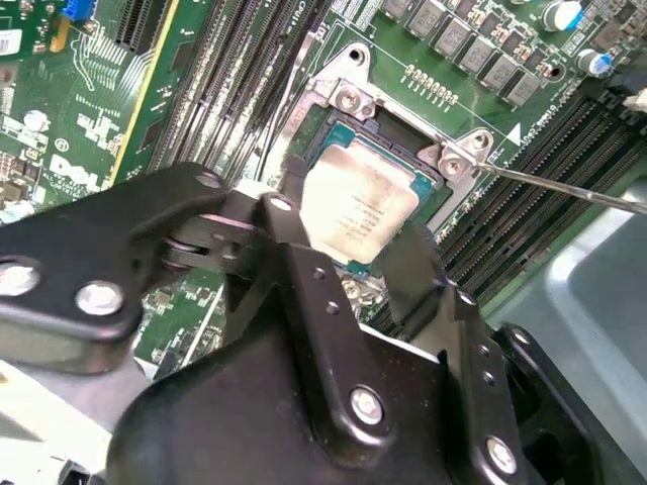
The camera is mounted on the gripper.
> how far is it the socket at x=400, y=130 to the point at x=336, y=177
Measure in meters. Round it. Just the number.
0.03
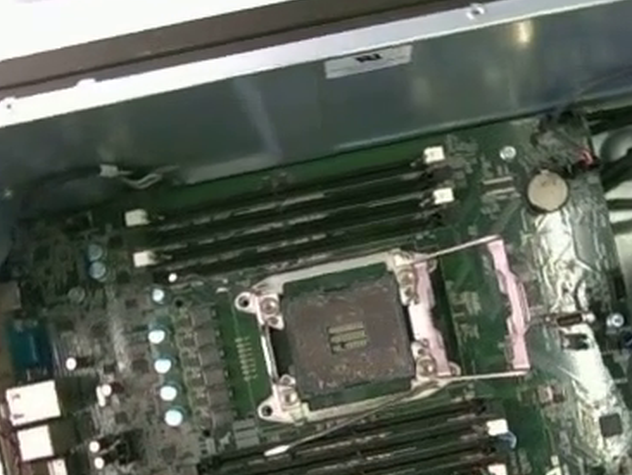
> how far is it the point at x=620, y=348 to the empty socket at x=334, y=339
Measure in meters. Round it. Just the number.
0.14
